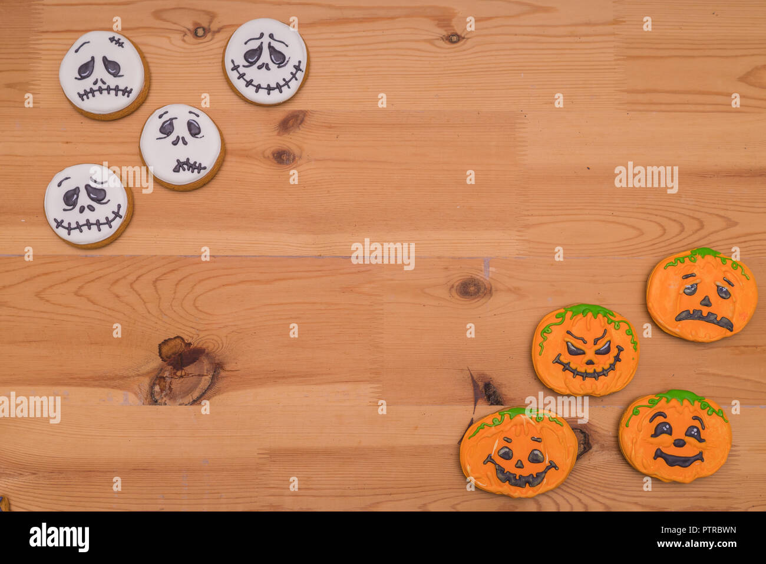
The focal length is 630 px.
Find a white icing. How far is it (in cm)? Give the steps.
Pixel: (266, 61)
Endpoints: (248, 22), (284, 101)
Size in pixels = sqrt((284 - 248)^2 + (101 - 22)^2) = 87 px
Real size: about 6.2 cm
Distance = focal length * real size / size in pixels = 630 * 6.2 / 87 = 44.9 cm
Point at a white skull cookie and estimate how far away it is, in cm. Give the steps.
Pixel: (104, 75)
Endpoints: (71, 46), (138, 106)
Size in pixels = sqrt((138 - 71)^2 + (106 - 46)^2) = 90 px
Real size: about 6.4 cm
Distance = focal length * real size / size in pixels = 630 * 6.4 / 90 = 44.8 cm
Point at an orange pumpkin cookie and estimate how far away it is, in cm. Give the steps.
Pixel: (518, 452)
Endpoints: (460, 455), (575, 449)
Size in pixels = sqrt((575 - 460)^2 + (455 - 449)^2) = 115 px
Real size: about 8.0 cm
Distance = focal length * real size / size in pixels = 630 * 8.0 / 115 = 43.8 cm
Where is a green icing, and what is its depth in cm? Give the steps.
Pixel: (680, 400)
Endpoints: (633, 407), (722, 410)
Size in pixels = sqrt((722 - 633)^2 + (410 - 407)^2) = 89 px
Real size: about 6.2 cm
Distance = focal length * real size / size in pixels = 630 * 6.2 / 89 = 43.9 cm
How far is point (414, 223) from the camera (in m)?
0.458
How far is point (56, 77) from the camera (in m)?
0.460
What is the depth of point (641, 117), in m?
0.464
